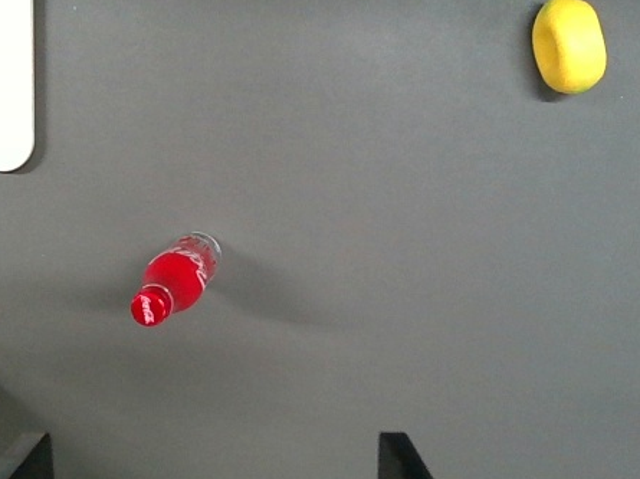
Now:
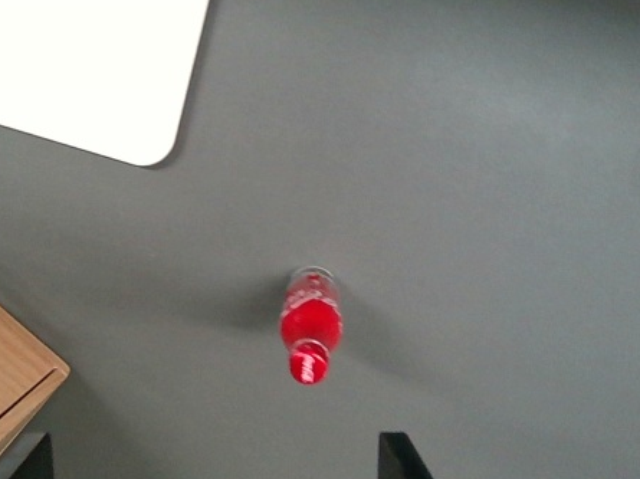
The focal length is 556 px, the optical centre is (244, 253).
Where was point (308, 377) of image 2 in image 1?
[149, 318]
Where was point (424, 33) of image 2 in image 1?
out of view
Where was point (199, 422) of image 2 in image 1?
[124, 411]
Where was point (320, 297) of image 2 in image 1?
[178, 251]
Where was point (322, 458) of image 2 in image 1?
[250, 422]
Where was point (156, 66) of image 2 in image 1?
[2, 75]
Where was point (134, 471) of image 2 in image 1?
[76, 474]
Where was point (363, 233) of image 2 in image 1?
[230, 190]
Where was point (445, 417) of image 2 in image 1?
[356, 355]
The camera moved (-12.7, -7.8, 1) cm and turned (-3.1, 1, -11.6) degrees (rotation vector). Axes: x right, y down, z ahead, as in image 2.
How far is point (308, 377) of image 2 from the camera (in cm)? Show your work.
Same point in image 1: (149, 318)
Lens distortion: small
With the camera's turn undone = (149, 318) rotated by (3.1, -1, 11.6) degrees = (131, 267)
Shift in x = 131 − 308 = -177 px
Pixels from centre = 131 − 244 = -113 px
Depth = (focal length × move right − pixels from centre × move ahead) / shift = (556 × (-12.7) − (-113) × 1) / (-177) = (-7061.2 − (-113)) / (-177) = -6948.2 / (-177) = 39.3 cm
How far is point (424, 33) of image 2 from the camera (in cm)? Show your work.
Same point in image 1: out of view, so can't triangulate
Estimated depth ≈ 50.5 cm
